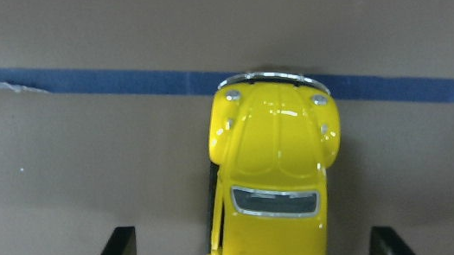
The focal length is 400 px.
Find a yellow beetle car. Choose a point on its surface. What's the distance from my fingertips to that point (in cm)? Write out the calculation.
Where the fingertips would meet: pixel (250, 237), depth ≈ 16.0 cm
Yellow beetle car: pixel (275, 122), depth ≈ 13.7 cm
Ahead = object depth - fingertip depth = 13.7 - 16.0 = -2.3 cm
Right of the fingertips ≈ 0.7 cm
Down from the fingertips ≈ -4.8 cm
Straight-line distance = √(ahead² + right² + down²) = √((-2.3)² + 0.7² + (-4.8)²) = 5.4 cm
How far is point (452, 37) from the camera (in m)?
0.166
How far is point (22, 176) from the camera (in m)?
0.173
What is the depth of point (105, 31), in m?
0.167
